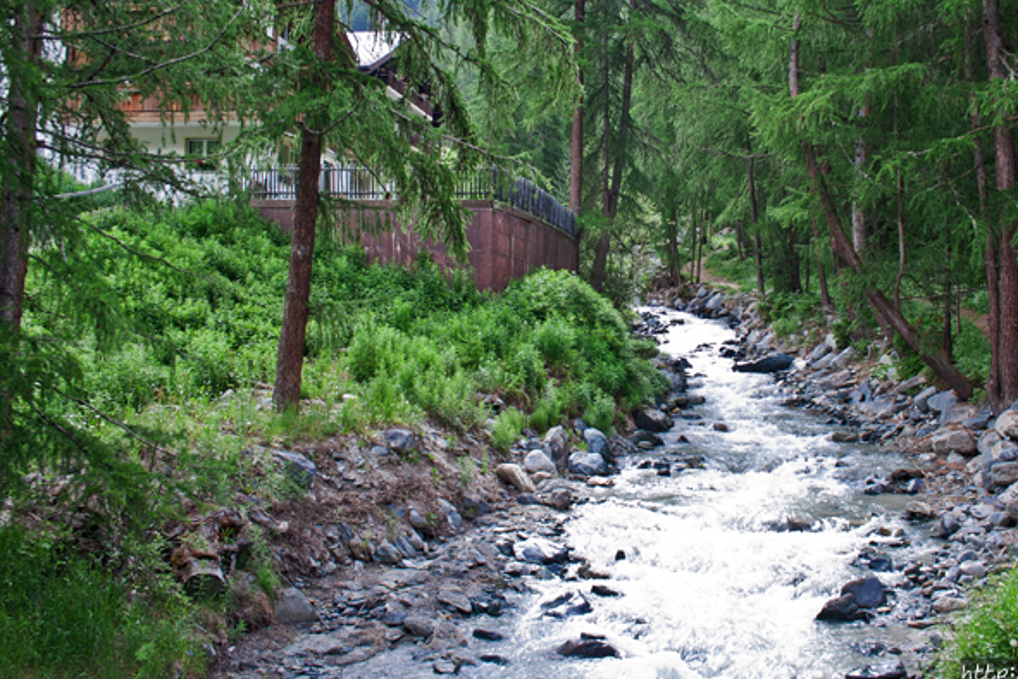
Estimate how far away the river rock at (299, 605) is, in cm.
660.9
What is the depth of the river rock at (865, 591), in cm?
737.9
